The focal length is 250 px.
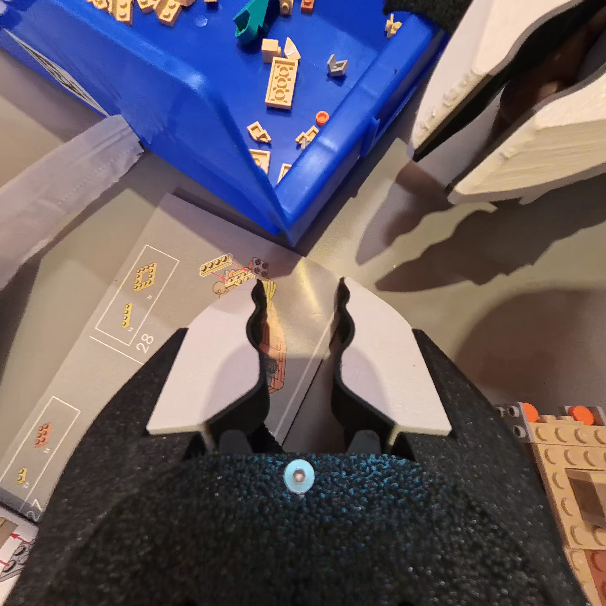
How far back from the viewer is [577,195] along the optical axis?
0.16 m

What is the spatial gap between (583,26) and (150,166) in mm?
208

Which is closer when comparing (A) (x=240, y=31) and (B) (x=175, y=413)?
(B) (x=175, y=413)

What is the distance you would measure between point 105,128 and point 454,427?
0.19m

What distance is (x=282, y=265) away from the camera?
150 mm

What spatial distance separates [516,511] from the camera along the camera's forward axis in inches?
1.89

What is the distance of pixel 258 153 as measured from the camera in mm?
156

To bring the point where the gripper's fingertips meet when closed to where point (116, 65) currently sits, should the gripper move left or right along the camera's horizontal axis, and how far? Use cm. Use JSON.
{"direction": "left", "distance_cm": 4.8}

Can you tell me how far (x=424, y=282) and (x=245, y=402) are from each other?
0.13 meters

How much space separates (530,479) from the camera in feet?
0.17

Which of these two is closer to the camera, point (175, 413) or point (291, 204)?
point (175, 413)

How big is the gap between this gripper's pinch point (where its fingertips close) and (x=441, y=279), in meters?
0.08

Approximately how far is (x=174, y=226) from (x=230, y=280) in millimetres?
48

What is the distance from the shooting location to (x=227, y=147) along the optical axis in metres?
0.07

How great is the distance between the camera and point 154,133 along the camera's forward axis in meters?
0.11

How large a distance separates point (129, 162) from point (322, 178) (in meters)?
0.13

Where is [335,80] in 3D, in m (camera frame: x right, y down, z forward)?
(0.021, -0.146, 0.167)

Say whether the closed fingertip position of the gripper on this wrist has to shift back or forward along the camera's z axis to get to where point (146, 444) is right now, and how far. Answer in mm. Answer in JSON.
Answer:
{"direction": "back", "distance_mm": 85}

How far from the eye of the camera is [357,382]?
0.238ft

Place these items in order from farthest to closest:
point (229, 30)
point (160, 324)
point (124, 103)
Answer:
1. point (229, 30)
2. point (160, 324)
3. point (124, 103)

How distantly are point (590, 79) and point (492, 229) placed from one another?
0.346ft

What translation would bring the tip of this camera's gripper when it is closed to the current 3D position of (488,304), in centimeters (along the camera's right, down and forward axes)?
(10.9, 1.2, 0.5)

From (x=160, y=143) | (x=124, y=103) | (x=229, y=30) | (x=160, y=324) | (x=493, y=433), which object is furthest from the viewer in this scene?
(x=229, y=30)

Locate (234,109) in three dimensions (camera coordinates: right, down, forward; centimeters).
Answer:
(-4.4, -12.4, 16.3)

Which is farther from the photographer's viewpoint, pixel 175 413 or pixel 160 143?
pixel 160 143

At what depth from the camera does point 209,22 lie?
0.563 feet

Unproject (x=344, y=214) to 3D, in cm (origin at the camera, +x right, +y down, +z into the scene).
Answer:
(2.6, -5.4, 15.6)
